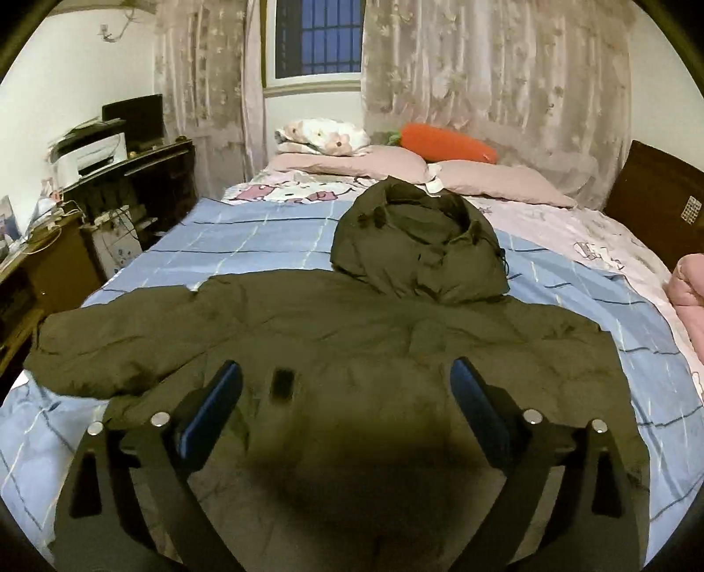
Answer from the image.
Tell me the distance from the viewpoint to point (548, 285). (Unit: meters) Digits only.
0.423
Which one is more in the foreground, point (316, 305) or point (294, 479)?
point (294, 479)
i need the depth for point (136, 151)
(Unit: meters) Digits only.
1.198
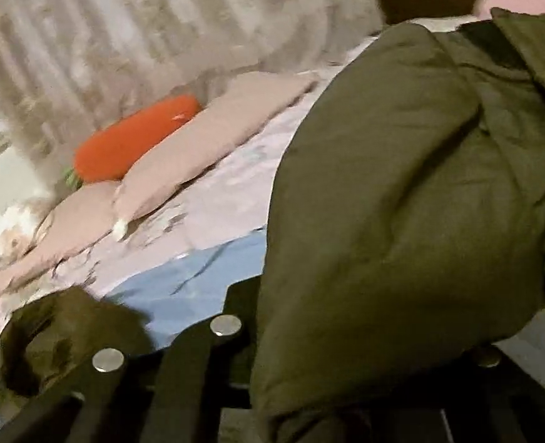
Tell me the distance from the viewpoint to point (43, 10). (Unit: meters) Digits only.
1.050
Which one is more in the foreground, point (514, 209) or point (184, 257)?
point (514, 209)
i need the depth for point (417, 289)
(Unit: meters) Digits only.
0.066
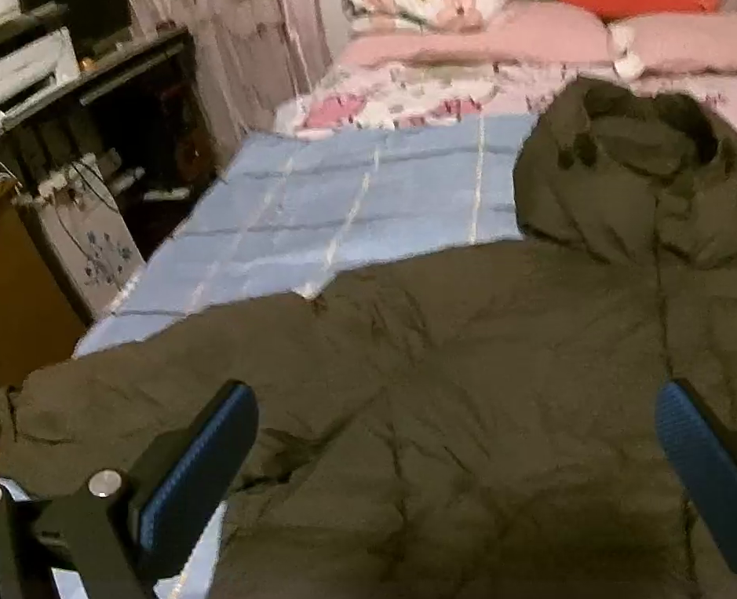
Tell me the distance from the viewpoint to point (695, 482). (Unit: meters) Digits only.
0.084
Which one is more in the foreground, point (136, 198) or point (466, 349)?
point (466, 349)
i need the depth for point (536, 455)
(Unit: meters) Digits only.
0.296
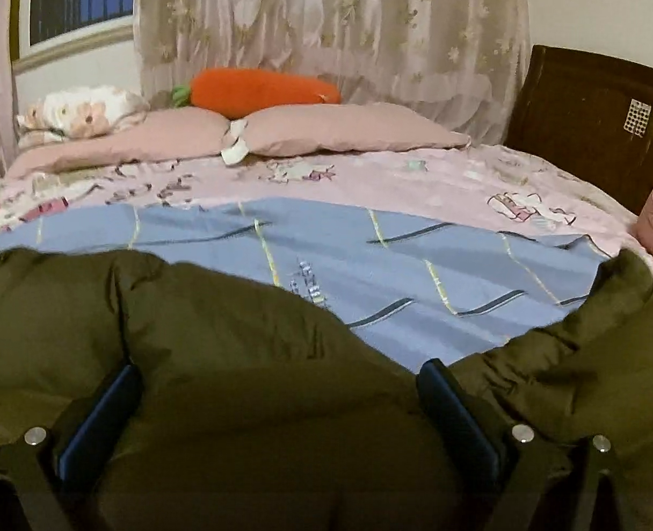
Tell me the distance from the viewpoint to point (451, 33). (Unit: meters) Digits only.
1.027
Which one is more in the foreground, point (433, 107) or point (169, 185)?
point (169, 185)
i need the depth for point (169, 344)
(Unit: meters) Digits only.
0.109
